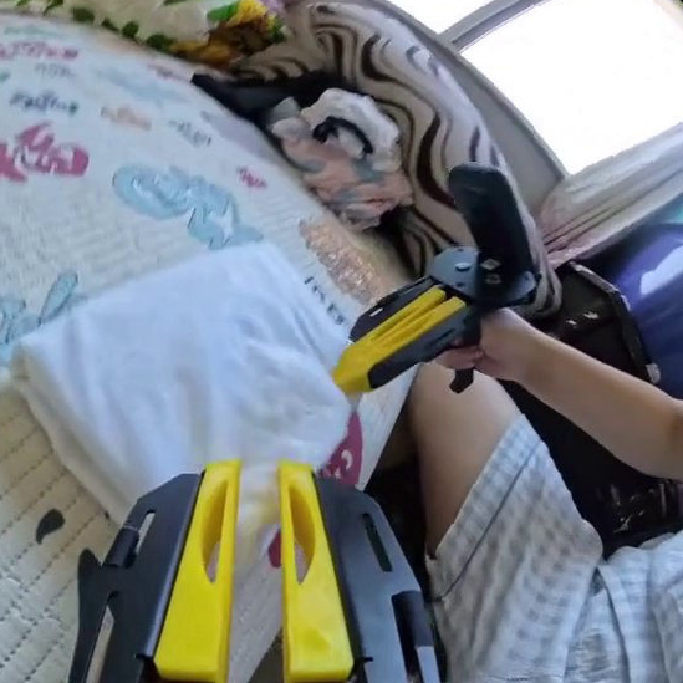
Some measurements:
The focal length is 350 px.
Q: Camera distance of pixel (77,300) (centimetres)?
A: 20.6
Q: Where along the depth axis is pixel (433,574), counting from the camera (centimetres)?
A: 35.5
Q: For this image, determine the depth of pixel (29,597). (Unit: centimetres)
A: 9.0
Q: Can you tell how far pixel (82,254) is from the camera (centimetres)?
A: 22.9
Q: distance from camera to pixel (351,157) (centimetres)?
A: 71.4
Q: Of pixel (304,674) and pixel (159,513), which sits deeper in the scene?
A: pixel (159,513)
